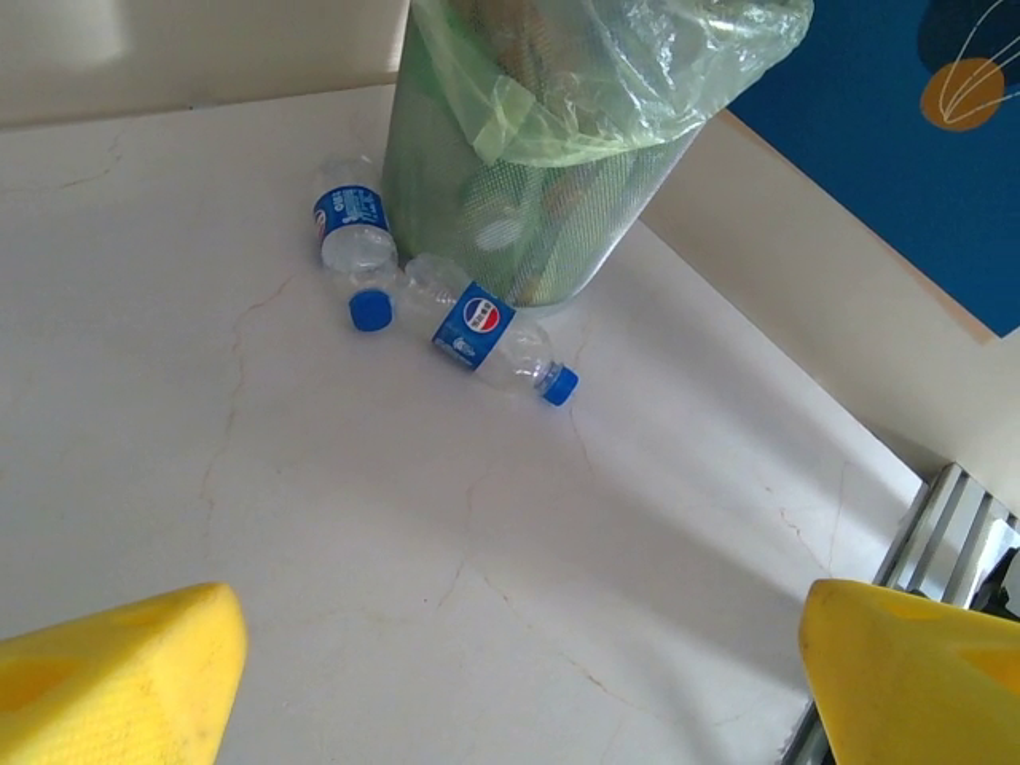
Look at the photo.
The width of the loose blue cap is 3 centimeters.
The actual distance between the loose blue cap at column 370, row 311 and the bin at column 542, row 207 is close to 15 centimeters.
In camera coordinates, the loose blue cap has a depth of 46 centimeters.
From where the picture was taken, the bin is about 45 centimeters away.
